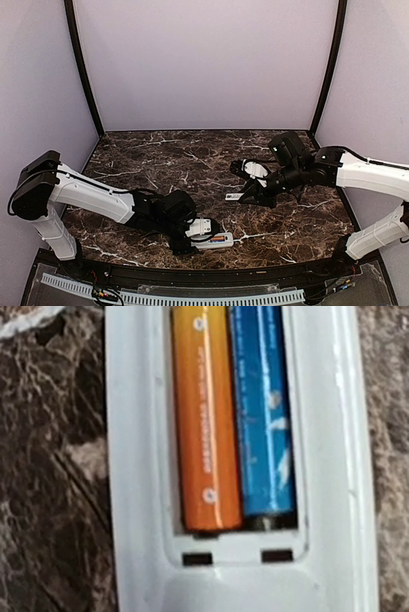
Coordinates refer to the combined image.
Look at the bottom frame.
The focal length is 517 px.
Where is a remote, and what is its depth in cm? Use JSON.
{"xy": [330, 449], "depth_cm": 8.2}
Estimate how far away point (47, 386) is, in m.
0.114
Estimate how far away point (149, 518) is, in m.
0.089
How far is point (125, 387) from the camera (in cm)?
9.4
